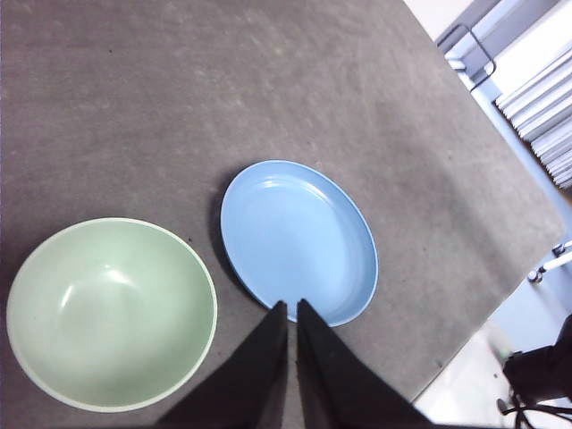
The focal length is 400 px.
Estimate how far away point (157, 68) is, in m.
0.482
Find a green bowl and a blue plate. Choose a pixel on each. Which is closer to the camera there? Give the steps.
Green bowl: pixel (112, 310), depth ≈ 32.2 cm
Blue plate: pixel (298, 240), depth ≈ 46.1 cm
Comparison: 32.2 < 46.1
Answer: green bowl
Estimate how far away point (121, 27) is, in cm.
48.3
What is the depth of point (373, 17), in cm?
88.2
